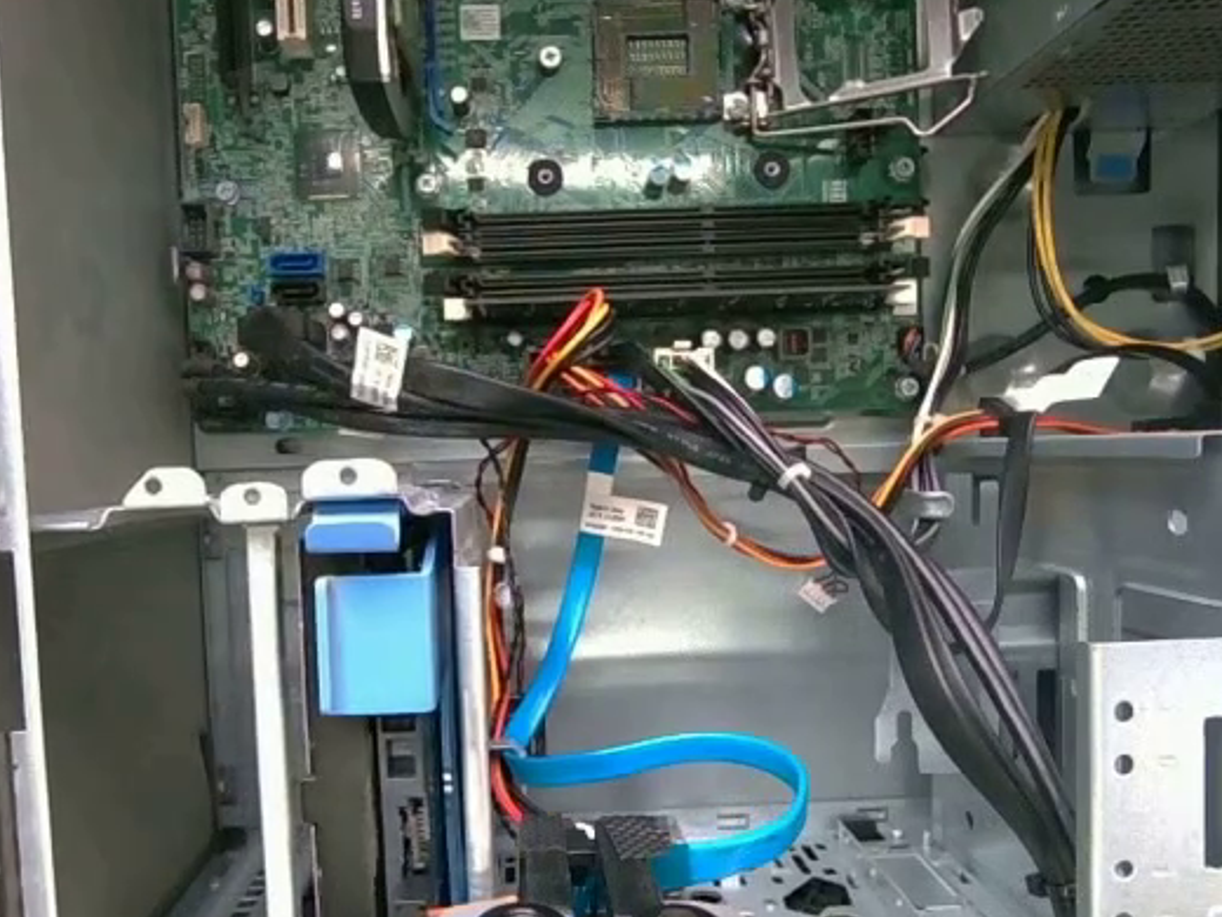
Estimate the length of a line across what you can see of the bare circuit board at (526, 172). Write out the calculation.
Actual size ≈ 24.3 cm
Edge pixels: (182, 172), (920, 172)
Size in pixels = 920 - 182 = 738 px
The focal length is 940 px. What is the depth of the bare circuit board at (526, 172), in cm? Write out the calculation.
Depth = focal length * actual size / size in pixels = 940 * 24.3 / 738 = 31.0 cm
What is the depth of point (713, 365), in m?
0.29
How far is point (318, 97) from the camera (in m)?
0.30
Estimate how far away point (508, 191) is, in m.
0.31
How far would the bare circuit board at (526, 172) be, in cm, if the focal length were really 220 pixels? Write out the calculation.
Depth = focal length * actual size / size in pixels = 220 * 24.3 / 738 = 7.2 cm
